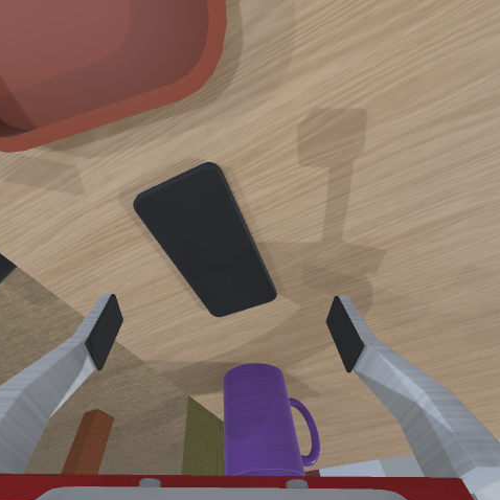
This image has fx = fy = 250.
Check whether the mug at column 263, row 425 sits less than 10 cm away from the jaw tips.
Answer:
no
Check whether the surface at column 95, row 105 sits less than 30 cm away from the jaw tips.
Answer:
yes
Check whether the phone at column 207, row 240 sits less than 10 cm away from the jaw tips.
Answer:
yes
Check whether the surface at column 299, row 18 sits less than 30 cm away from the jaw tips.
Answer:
yes
